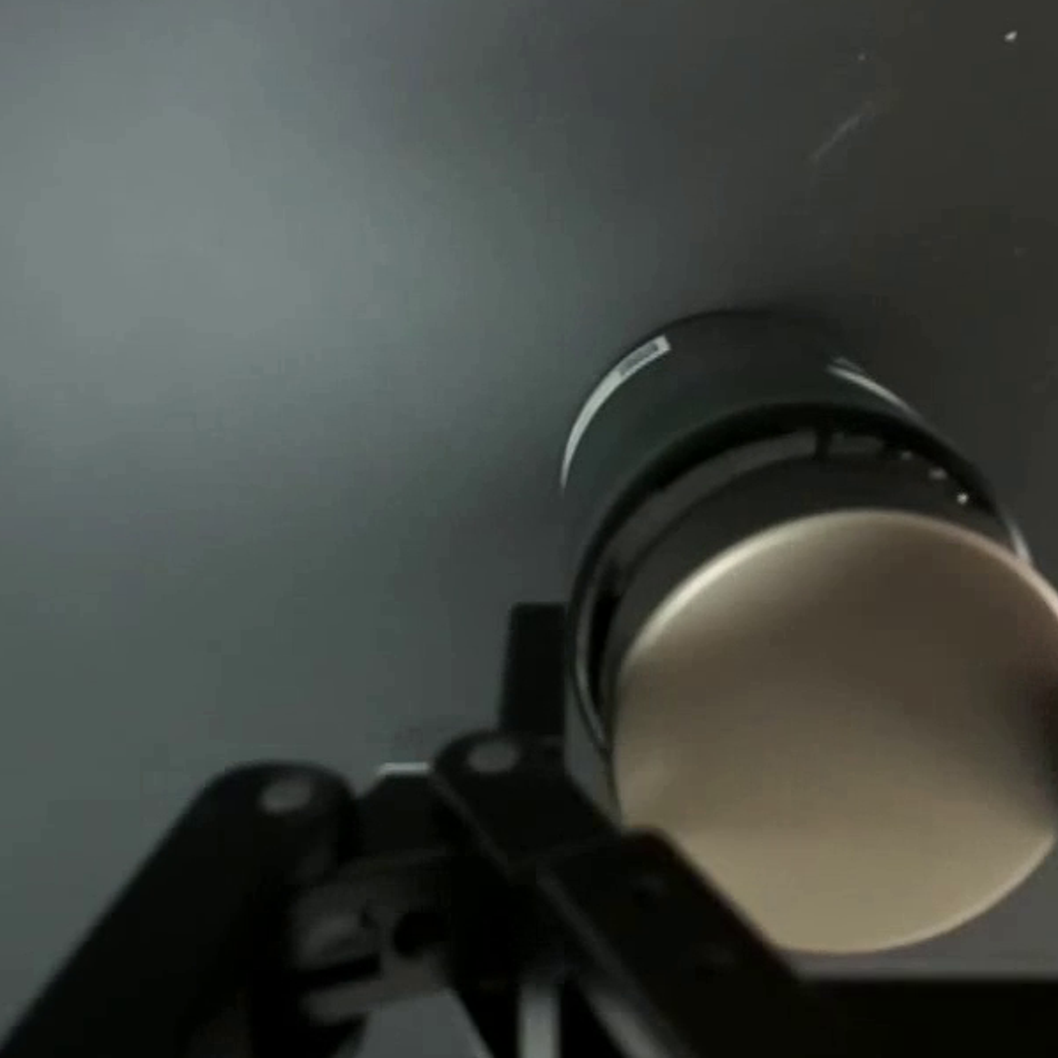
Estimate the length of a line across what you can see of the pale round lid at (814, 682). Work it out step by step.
True size ≈ 5.3 cm
Edges: (688, 577), (1035, 865)
Size in pixels = √((1035 − 688)² + (865 − 577)²) = 451 px
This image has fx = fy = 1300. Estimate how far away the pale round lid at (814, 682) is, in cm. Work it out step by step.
Depth = focal length × true size ÷ size in pixels = 1300 × 5.3 ÷ 451 = 15.3 cm
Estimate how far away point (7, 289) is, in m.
0.241
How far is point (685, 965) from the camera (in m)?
0.087
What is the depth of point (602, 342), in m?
0.246
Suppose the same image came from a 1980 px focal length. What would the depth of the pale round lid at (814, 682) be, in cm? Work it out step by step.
Depth = focal length × true size ÷ size in pixels = 1980 × 5.3 ÷ 451 = 23.3 cm
